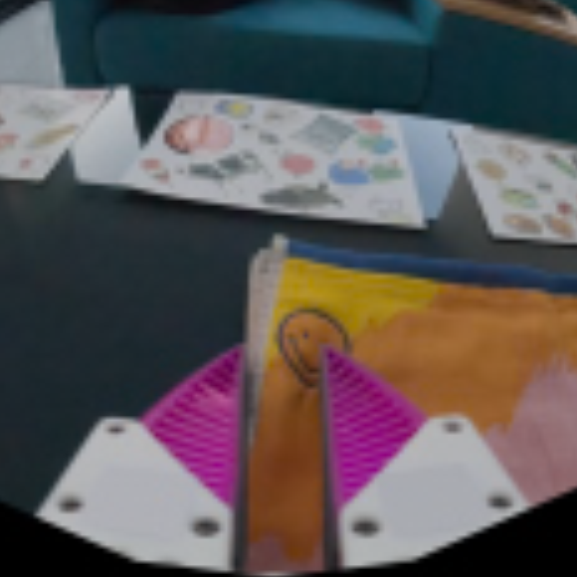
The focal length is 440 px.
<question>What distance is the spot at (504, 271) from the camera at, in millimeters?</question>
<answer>around 241 millimeters</answer>
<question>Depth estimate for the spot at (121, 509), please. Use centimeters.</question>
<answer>around 7.6 centimeters</answer>
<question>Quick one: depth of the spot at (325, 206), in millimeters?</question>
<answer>around 292 millimeters</answer>
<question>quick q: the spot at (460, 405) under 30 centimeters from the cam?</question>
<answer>yes</answer>
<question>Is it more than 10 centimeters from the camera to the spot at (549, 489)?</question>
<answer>yes</answer>
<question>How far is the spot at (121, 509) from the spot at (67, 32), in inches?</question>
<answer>around 32.4 inches</answer>
